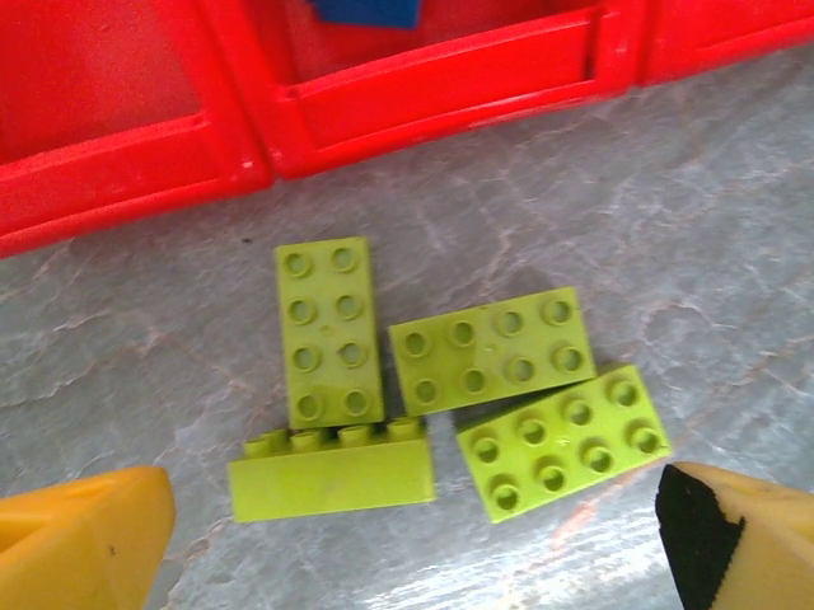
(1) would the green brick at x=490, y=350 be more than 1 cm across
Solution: Yes
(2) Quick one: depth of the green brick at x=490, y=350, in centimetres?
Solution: Approx. 16.5 cm
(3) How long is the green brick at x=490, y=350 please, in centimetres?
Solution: Approx. 6.4 cm
